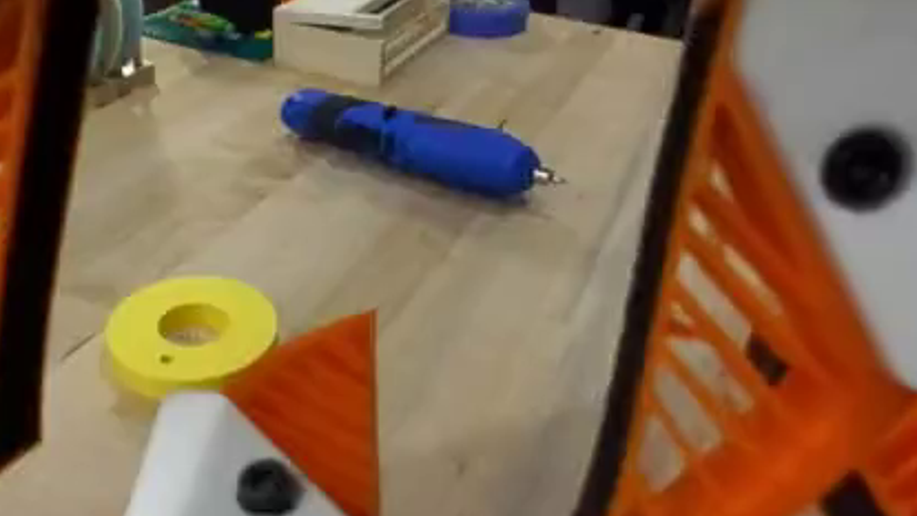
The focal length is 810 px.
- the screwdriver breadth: 1.7 inches
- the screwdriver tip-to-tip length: 8.7 inches
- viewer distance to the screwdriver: 22.2 inches
